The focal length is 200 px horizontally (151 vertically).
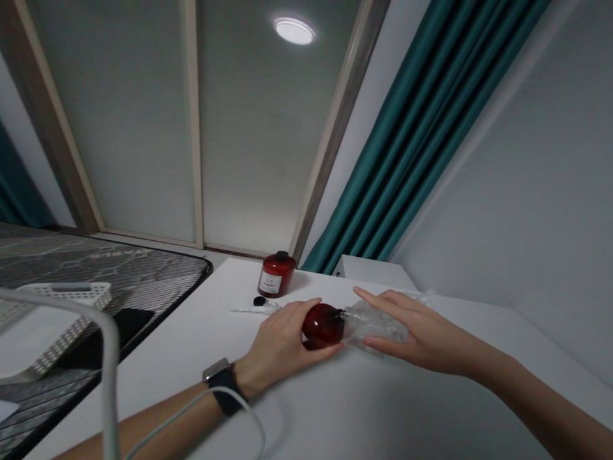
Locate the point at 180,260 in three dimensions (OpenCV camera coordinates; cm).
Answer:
(-51.8, 16.9, 84.3)

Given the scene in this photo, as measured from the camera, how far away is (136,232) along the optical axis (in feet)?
5.90

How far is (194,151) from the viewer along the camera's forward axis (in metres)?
1.29

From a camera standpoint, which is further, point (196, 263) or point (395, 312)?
point (196, 263)

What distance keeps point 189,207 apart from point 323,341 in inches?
64.95

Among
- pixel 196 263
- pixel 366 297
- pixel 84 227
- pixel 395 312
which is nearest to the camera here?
pixel 395 312

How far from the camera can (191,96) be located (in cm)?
111.3

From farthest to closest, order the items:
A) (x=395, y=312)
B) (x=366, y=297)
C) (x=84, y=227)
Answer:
(x=84, y=227), (x=366, y=297), (x=395, y=312)

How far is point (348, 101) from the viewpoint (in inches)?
38.12

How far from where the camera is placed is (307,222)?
55.13 inches

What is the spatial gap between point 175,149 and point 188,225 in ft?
2.41

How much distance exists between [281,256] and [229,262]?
0.796 ft

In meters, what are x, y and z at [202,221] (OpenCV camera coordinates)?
(-0.860, -0.089, 1.698)

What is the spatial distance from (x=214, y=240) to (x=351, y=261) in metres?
1.27

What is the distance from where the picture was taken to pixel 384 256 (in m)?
1.38

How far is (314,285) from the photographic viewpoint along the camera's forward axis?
1.831ft

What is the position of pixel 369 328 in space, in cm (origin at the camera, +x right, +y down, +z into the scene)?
(7.7, 16.1, 24.1)

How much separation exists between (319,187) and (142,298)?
3.423 feet

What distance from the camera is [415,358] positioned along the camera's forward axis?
0.22m

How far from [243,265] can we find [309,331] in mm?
370

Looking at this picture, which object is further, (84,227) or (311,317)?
(84,227)

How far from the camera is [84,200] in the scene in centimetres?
169.8

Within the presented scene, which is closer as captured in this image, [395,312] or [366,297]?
[395,312]
